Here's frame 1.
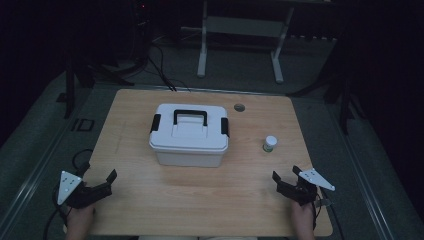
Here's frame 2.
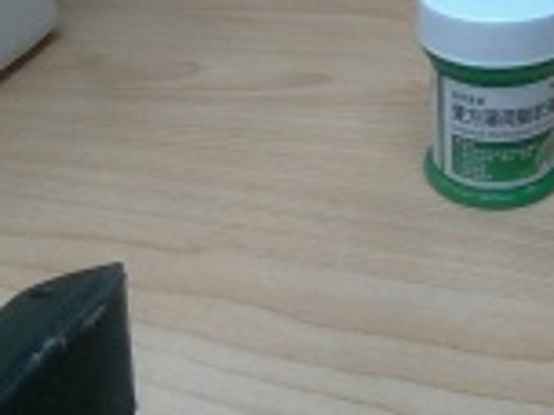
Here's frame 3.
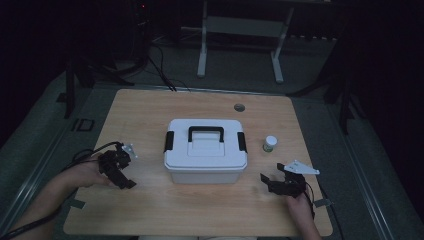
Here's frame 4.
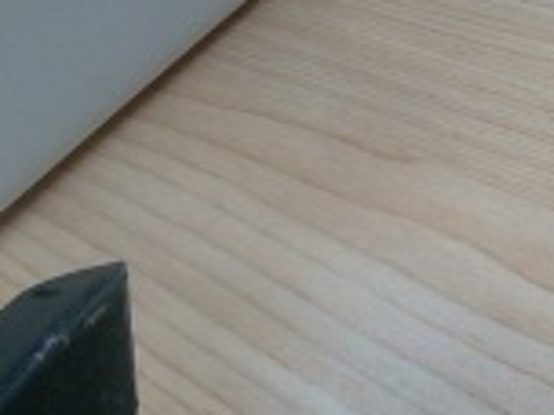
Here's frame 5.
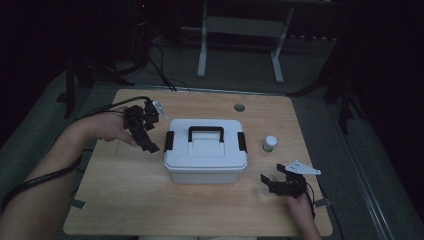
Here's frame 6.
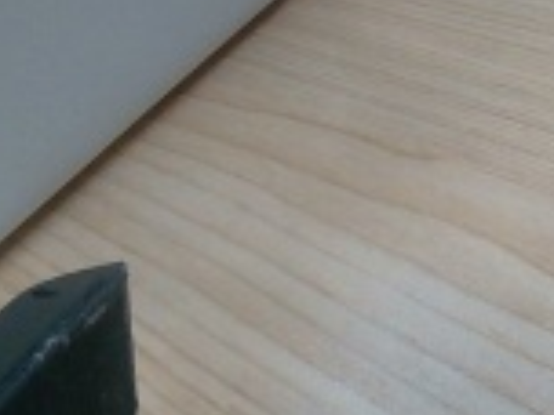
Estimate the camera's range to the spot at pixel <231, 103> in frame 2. 276mm
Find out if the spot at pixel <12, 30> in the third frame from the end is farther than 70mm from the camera yep
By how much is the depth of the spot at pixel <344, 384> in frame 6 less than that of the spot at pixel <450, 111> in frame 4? 47mm
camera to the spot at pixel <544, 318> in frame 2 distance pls 176mm
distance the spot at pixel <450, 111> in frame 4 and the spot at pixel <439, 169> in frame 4 20mm
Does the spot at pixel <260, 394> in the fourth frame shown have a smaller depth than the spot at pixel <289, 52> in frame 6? yep
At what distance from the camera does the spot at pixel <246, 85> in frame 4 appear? 205mm
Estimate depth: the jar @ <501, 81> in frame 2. 188mm
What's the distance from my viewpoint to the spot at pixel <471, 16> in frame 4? 213mm
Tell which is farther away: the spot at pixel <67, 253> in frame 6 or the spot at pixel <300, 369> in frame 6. the spot at pixel <67, 253> in frame 6
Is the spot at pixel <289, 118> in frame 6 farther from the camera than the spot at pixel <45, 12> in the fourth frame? yep
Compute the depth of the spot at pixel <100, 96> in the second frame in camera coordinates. 292mm
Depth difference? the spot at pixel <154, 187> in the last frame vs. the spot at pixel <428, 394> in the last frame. 52mm
